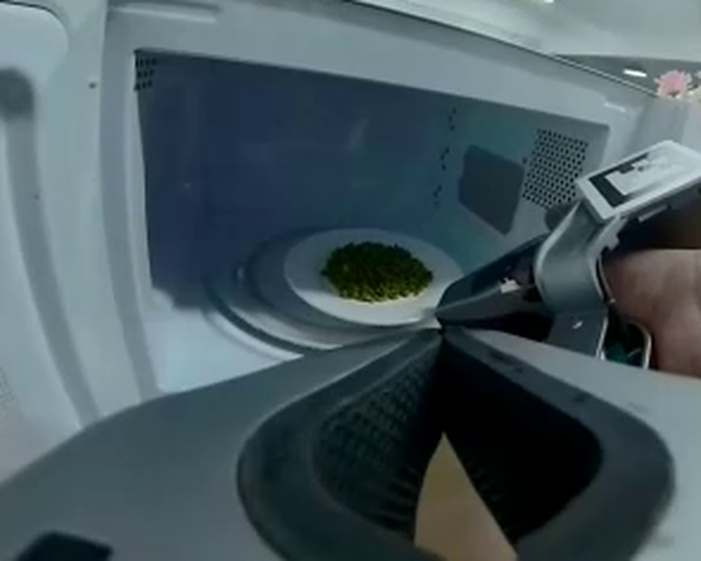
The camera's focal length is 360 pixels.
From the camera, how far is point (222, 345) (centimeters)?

approx. 24.1 centimeters

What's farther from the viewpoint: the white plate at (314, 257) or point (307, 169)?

point (307, 169)

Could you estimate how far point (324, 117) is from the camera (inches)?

approx. 14.9 inches

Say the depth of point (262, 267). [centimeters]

approx. 32.0 centimeters

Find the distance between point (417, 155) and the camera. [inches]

approx. 16.9 inches

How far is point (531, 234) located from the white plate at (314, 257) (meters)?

approx. 0.187 meters

